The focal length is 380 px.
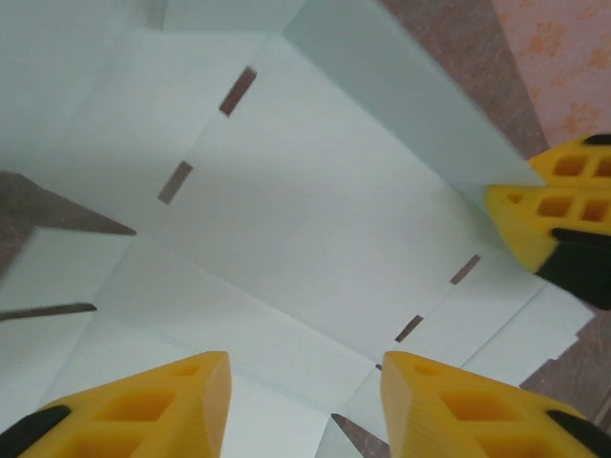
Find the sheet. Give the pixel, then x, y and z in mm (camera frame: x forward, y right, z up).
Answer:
[315,210], at (176, 7, 9)

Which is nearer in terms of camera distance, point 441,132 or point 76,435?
point 76,435

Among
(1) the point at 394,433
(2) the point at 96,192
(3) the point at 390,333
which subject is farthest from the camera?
(3) the point at 390,333

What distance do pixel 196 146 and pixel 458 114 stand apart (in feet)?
0.33

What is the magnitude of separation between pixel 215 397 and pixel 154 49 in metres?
0.12

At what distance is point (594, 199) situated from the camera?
13.4 centimetres

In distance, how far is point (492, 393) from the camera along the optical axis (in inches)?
2.72

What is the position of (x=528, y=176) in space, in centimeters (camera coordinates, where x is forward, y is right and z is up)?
(14.8, 9.0, 2.1)

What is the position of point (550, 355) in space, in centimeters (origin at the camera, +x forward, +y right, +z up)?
(21.3, 14.3, -7.2)

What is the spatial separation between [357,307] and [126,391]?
0.486 ft

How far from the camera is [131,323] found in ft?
0.56

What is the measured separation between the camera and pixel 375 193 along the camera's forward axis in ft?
0.57

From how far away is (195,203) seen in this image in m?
0.16

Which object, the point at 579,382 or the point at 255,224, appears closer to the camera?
the point at 255,224

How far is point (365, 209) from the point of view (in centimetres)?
17.9

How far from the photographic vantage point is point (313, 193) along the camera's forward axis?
172mm

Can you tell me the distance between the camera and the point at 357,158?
0.17m

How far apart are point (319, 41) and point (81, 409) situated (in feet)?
0.42
